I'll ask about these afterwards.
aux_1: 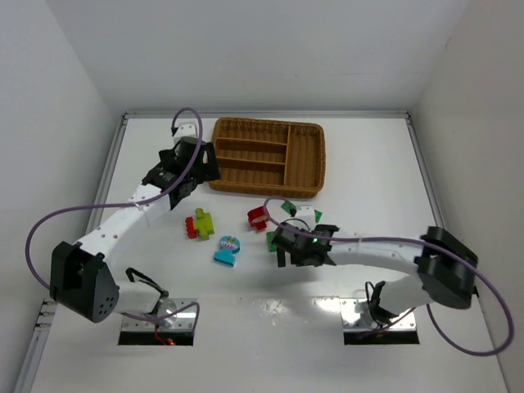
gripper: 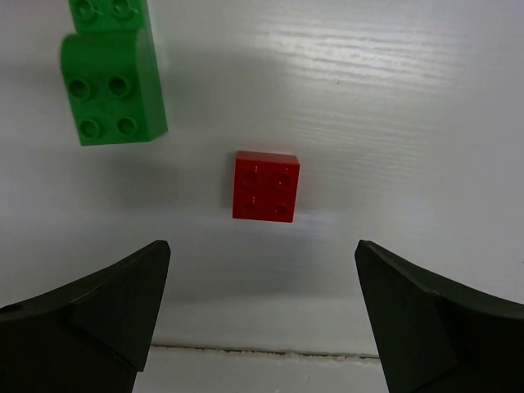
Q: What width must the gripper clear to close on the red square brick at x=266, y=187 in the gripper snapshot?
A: That'd be about 31 mm.
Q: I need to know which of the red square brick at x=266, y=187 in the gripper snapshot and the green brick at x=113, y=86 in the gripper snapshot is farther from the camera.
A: It would be the red square brick.
